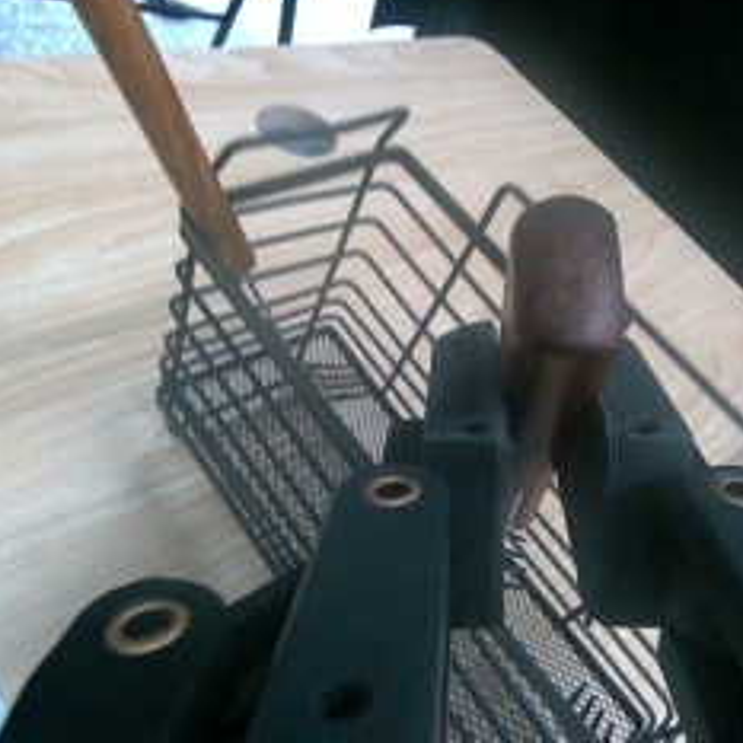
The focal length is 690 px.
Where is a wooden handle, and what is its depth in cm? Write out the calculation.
Location: (562, 320)
Endpoints: (502, 363), (613, 363)
Span in the image = 613 - 502 = 111 px
Actual span ≈ 1.3 cm
Depth = focal length · actual span / span in the image = 690 · 1.3 / 111 = 8.1 cm
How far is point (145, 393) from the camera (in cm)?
28.3
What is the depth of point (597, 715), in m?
0.265
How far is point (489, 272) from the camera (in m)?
0.422
